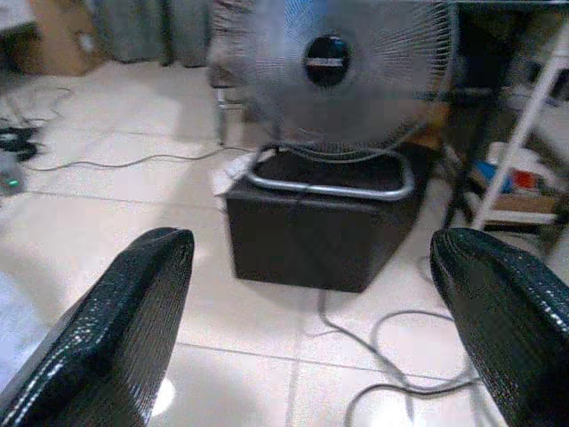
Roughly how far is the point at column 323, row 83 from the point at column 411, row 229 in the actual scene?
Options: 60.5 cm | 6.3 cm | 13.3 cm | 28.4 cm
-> 60.5 cm
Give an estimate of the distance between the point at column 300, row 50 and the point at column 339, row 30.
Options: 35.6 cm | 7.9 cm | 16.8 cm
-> 7.9 cm
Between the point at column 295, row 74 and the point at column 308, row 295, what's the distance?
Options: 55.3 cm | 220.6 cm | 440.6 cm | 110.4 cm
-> 55.3 cm
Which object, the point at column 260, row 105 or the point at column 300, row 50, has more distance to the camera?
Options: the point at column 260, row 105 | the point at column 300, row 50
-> the point at column 260, row 105
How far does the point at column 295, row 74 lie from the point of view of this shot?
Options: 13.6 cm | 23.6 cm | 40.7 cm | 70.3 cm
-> 70.3 cm
